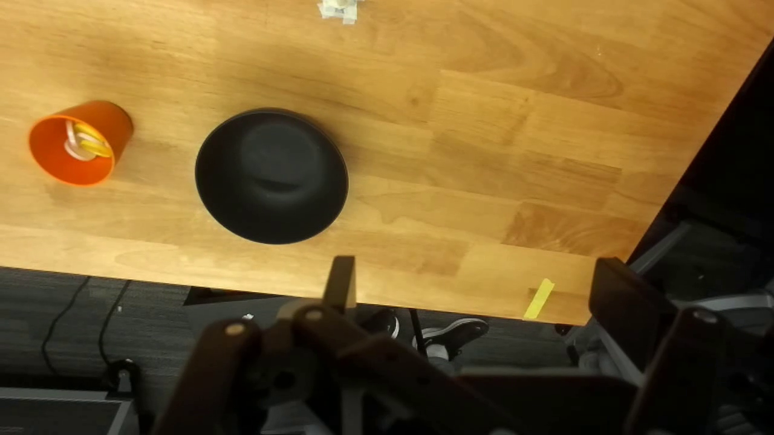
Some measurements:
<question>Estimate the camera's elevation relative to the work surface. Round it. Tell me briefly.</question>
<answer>The camera is at 53 cm.</answer>
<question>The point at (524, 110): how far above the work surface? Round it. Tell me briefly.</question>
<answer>Its height is 0 cm.</answer>
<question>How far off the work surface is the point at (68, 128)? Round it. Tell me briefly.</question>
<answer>It's 5 cm up.</answer>
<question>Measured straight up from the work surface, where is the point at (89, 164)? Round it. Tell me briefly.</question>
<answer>It's 5 cm up.</answer>
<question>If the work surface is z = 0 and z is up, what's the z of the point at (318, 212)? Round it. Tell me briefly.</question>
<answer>It's 4 cm up.</answer>
